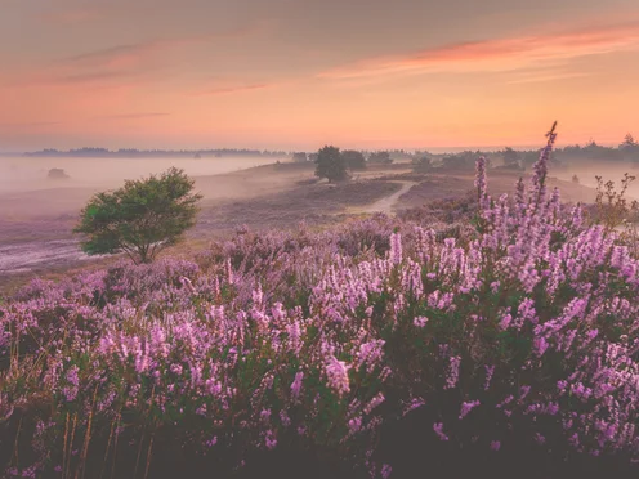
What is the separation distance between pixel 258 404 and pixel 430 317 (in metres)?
1.14

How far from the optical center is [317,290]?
3.59m

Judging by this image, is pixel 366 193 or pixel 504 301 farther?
pixel 366 193

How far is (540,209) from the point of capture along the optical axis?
2.26 meters

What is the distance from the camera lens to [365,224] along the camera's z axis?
1257 centimetres

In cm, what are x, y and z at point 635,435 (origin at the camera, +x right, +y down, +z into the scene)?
(164, 102, 217)

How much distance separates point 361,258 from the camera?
23.7ft

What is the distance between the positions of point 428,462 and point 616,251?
74.6 inches

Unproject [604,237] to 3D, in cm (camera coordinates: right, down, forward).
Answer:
(227, -2, 330)

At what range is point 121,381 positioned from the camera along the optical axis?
2528mm

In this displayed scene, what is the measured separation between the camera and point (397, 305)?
9.46ft

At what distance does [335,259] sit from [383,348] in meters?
3.35

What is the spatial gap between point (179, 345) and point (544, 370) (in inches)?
91.7

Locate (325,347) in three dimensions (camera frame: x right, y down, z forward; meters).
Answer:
(0.03, 0.60, 2.35)

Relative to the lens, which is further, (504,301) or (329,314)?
(329,314)

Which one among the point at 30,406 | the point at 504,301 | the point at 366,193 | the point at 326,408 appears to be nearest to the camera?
the point at 326,408

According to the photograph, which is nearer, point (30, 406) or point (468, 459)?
point (468, 459)

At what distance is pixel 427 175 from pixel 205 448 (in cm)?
7724

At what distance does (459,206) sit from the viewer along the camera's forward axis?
28.2m

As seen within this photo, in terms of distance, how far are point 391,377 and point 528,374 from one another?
2.52 feet

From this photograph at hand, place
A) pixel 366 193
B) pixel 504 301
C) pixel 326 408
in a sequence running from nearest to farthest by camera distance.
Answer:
pixel 326 408
pixel 504 301
pixel 366 193

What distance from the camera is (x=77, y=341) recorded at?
443 centimetres

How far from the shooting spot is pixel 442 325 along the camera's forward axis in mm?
2503
